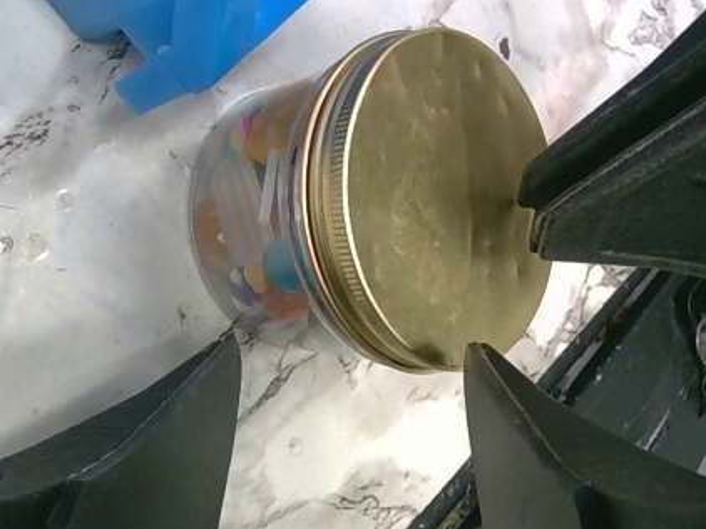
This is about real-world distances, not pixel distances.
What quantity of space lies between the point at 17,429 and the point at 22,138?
68 mm

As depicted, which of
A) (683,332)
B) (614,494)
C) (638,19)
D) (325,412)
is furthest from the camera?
(683,332)

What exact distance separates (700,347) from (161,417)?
0.385 m

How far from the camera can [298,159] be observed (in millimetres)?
136

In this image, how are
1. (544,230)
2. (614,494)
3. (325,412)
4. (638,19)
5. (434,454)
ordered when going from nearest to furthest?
(614,494) < (544,230) < (325,412) < (434,454) < (638,19)

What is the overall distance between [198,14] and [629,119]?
10.0cm

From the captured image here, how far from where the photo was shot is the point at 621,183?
139 millimetres

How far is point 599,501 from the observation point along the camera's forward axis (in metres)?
0.061

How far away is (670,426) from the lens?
0.376m

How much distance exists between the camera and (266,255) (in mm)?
148

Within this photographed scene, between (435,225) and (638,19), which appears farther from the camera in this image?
(638,19)

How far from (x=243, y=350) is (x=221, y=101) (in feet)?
0.238

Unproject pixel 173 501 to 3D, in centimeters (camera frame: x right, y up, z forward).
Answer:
(-2.7, -3.6, 10.0)

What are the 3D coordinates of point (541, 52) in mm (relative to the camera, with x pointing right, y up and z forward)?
(87, 97, 299)

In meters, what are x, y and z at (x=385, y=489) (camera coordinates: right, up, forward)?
(0.012, -0.079, 0.230)

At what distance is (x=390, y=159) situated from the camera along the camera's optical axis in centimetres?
13.8

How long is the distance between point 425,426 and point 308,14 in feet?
0.493

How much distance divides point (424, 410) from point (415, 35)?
14.5 centimetres

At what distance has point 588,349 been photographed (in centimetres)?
33.2

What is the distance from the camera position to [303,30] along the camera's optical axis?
0.210m

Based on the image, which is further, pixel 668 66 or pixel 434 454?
pixel 434 454

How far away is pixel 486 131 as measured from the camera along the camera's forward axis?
0.162 m

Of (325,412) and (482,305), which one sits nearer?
(482,305)
